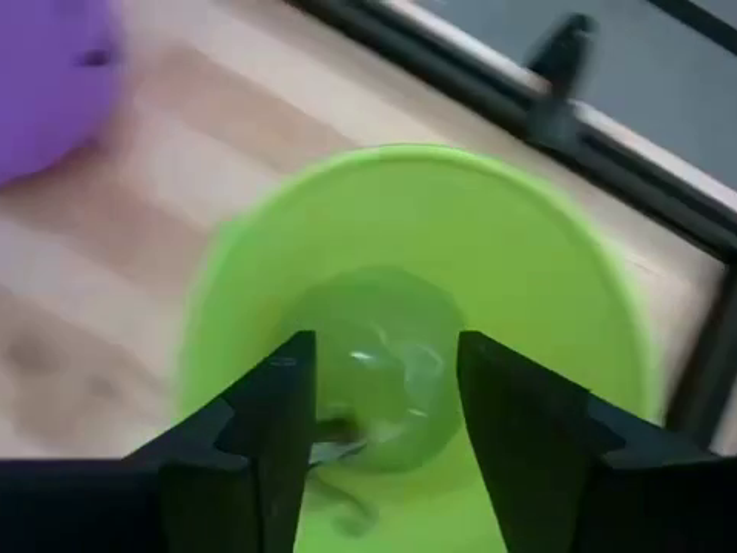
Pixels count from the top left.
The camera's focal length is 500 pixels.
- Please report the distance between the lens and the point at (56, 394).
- That's 0.243 metres.
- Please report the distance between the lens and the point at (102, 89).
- That's 0.238 metres.
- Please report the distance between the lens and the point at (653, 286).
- That's 0.289 metres.
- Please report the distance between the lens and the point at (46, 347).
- That's 0.246 metres.
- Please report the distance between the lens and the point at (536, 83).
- That's 0.286 metres.
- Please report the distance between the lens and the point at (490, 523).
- That's 0.185 metres.
